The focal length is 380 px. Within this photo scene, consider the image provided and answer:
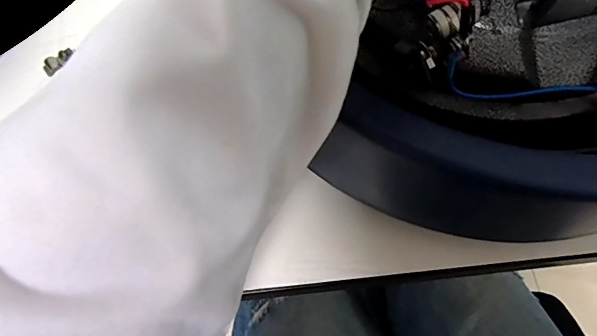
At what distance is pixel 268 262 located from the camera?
8.25 inches

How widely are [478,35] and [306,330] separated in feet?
1.063

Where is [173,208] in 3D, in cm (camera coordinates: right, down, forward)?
(-2.3, 0.7, 7.2)

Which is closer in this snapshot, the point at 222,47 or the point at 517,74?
the point at 222,47

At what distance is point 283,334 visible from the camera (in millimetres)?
404

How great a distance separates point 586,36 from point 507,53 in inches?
1.54

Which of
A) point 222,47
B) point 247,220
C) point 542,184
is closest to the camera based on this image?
point 222,47

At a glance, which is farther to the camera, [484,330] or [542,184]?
[484,330]

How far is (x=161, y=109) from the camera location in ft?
0.223

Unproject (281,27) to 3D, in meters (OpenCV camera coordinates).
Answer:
(-0.003, -0.028, 0.076)

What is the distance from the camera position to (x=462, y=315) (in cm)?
39.7

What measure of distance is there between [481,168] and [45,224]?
132mm

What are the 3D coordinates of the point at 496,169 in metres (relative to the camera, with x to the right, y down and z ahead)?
(0.071, 0.001, 0.138)

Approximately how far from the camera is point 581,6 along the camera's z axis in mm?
179

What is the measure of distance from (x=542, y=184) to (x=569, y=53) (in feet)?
0.303

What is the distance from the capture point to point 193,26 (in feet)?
0.222

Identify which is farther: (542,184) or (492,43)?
(492,43)

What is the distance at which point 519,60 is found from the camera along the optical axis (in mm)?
185

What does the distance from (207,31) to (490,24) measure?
16.8 centimetres

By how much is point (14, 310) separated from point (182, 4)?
0.058 metres

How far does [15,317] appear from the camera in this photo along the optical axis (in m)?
0.061

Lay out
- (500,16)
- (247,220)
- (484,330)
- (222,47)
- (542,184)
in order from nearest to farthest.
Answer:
(222,47) < (247,220) < (542,184) < (500,16) < (484,330)

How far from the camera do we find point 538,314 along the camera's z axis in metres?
0.399
